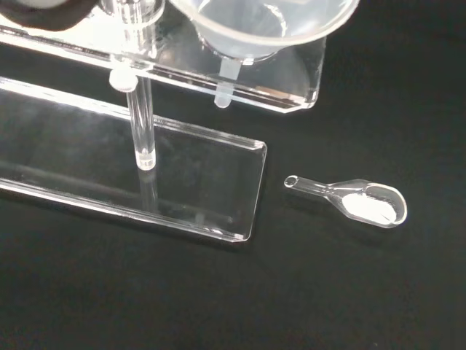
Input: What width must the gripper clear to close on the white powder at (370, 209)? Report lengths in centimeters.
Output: 2.0 cm.
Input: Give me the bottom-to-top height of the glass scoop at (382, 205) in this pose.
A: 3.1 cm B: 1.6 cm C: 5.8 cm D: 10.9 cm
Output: B
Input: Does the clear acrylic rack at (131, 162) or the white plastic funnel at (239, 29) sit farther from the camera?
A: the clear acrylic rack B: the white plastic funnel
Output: A
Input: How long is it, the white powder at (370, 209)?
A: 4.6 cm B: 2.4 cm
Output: A
